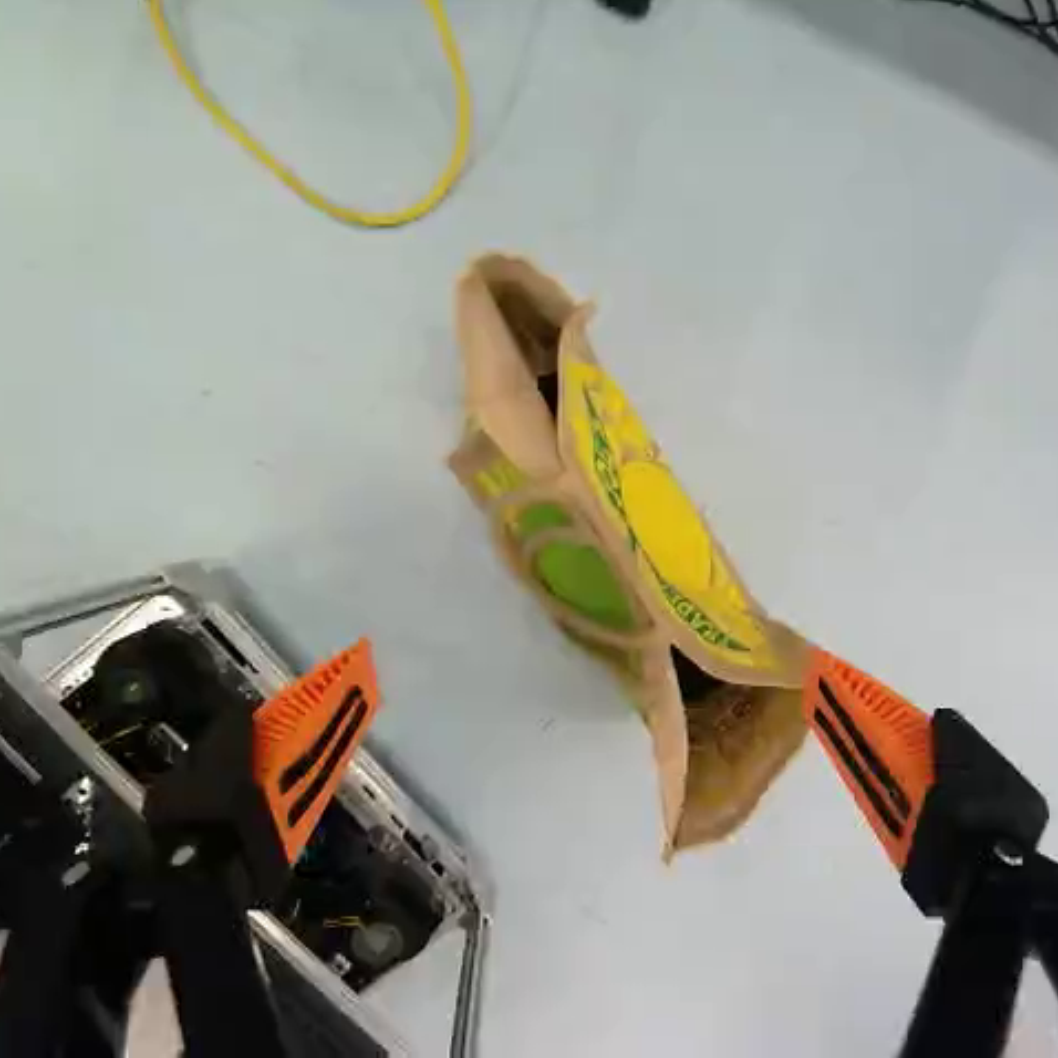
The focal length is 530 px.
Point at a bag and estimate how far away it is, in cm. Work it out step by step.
Pixel: (598, 527)
Edges: (469, 271), (760, 793)
Apparent size = sqrt((760 - 469)^2 + (793 - 271)^2) = 598 px
True size: about 44.6 cm
Distance = focal length * true size / apparent size = 530 * 44.6 / 598 = 39.5 cm
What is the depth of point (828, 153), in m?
0.668
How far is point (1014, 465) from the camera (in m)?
0.745
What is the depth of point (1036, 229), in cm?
70.6
